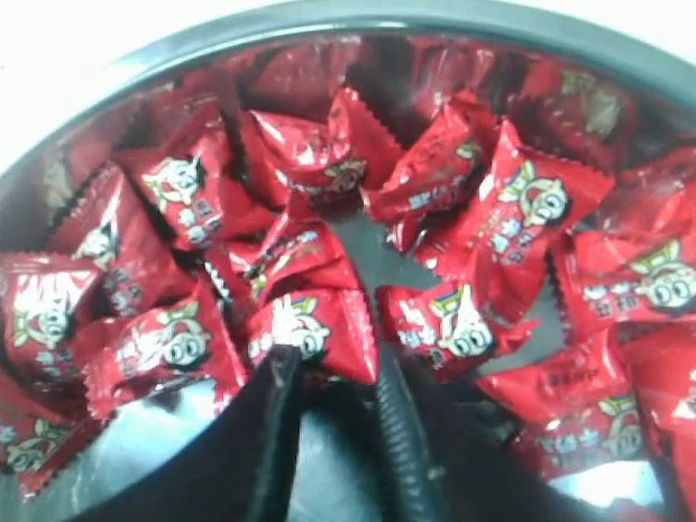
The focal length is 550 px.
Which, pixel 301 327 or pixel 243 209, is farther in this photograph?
pixel 243 209

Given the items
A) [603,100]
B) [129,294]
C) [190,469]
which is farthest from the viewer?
[129,294]

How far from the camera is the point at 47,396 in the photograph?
0.440 ft

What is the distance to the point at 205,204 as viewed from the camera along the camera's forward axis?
132mm

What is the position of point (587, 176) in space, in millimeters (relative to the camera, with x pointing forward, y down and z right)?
(125, -19, 54)

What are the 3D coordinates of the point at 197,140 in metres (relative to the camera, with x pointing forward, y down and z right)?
(0.135, -0.030, -0.037)

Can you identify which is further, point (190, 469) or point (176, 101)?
point (176, 101)

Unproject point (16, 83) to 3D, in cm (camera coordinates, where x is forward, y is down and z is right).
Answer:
(17.1, -5.5, -10.3)

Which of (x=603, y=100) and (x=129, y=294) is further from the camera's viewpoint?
(x=129, y=294)

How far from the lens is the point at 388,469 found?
102mm

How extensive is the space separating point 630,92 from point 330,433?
0.327 feet

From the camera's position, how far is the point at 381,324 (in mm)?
127

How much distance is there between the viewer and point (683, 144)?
11.0 cm

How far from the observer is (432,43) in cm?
11.8

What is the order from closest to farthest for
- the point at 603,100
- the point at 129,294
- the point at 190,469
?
1. the point at 190,469
2. the point at 603,100
3. the point at 129,294

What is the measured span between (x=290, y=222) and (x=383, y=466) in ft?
0.184

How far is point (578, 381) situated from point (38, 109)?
166mm

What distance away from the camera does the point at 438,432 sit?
0.083 meters

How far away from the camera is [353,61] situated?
0.126 m

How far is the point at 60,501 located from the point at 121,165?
0.282 feet

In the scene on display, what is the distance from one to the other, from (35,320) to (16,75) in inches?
3.48

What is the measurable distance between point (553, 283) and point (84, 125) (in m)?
0.115

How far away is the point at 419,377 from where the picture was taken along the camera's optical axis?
10.0cm
